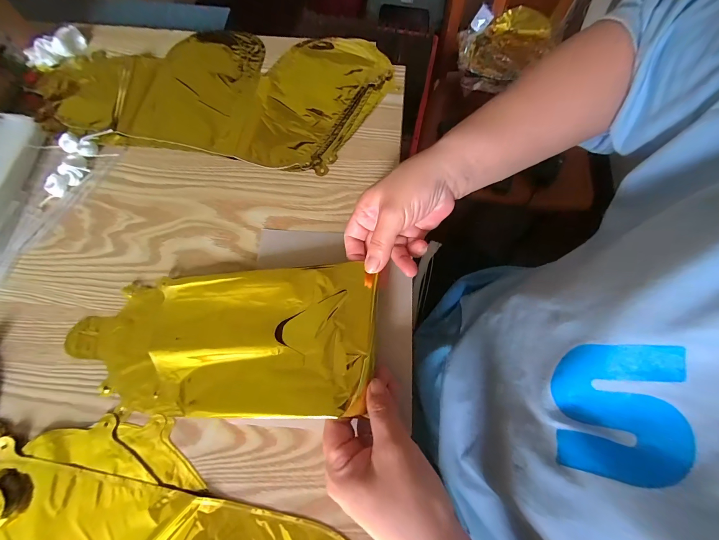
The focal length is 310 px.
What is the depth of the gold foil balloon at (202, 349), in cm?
28.7
